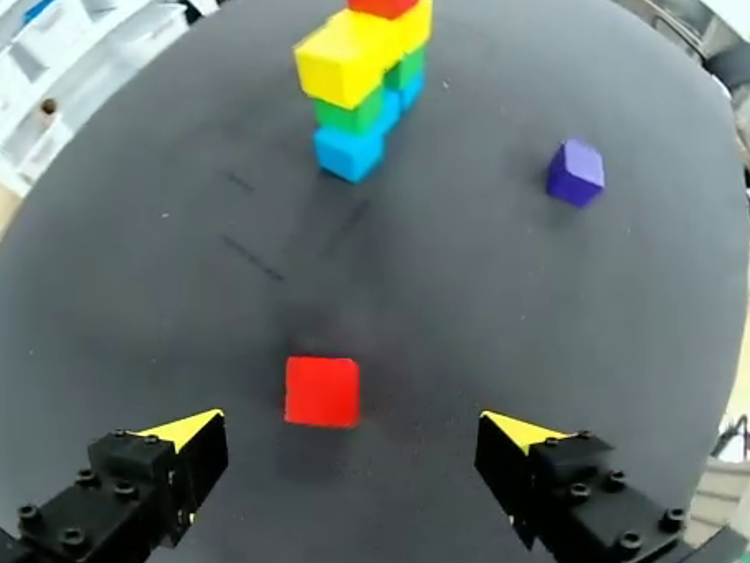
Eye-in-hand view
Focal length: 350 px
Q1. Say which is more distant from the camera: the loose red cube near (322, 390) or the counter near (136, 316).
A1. The counter.

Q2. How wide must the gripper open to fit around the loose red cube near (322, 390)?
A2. 3.2 cm.

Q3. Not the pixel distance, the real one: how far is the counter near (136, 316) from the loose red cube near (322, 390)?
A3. 14.2 cm.

